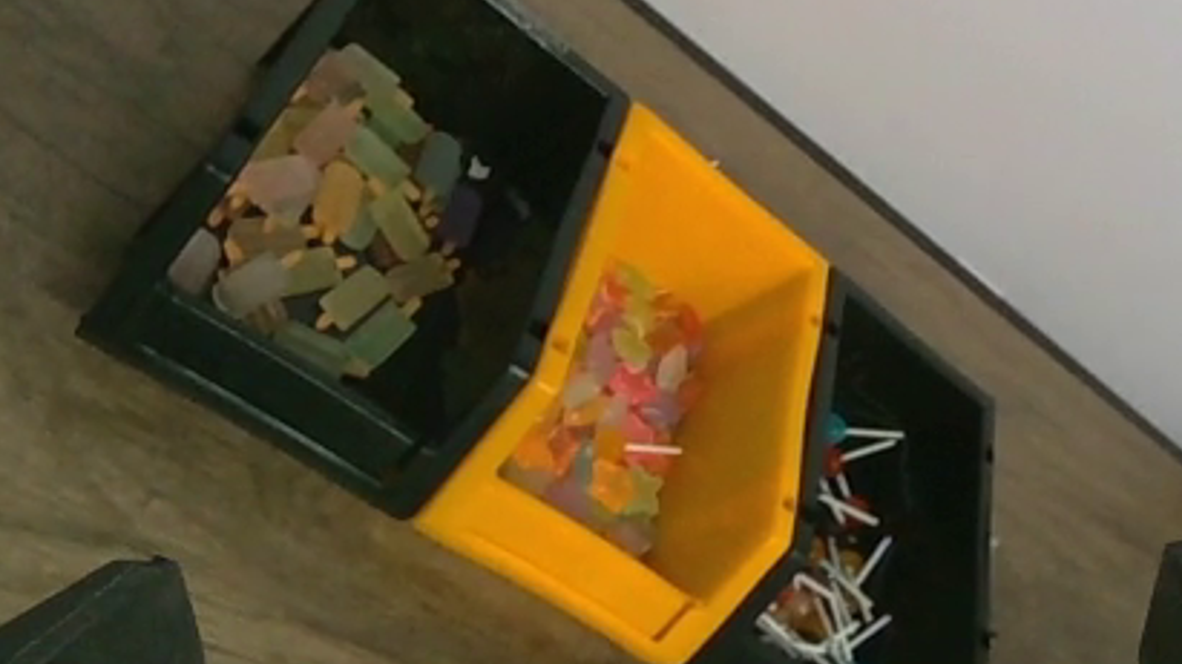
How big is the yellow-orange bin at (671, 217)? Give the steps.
Actual span ≈ 18.4 cm
Opposite edges: (562, 607), (770, 213)
Span in the image = √((770 - 562)² + (607 - 213)²) = 446 px
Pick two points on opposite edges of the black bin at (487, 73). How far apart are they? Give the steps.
Actual span ≈ 11.8 cm
Opposite edges: (237, 120), (541, 342)
Span in the image = √((541 - 237)² + (342 - 120)²) = 376 px
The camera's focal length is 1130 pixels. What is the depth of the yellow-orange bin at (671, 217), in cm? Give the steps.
Distance = focal length · actual span / span in the image = 1130 · 18.4 / 446 = 46.6 cm
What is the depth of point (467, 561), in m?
0.413
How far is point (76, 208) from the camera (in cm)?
36.9
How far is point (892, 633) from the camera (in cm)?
50.4
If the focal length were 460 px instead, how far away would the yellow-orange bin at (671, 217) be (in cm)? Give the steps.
Distance = focal length · actual span / span in the image = 460 · 18.4 / 446 = 19.0 cm
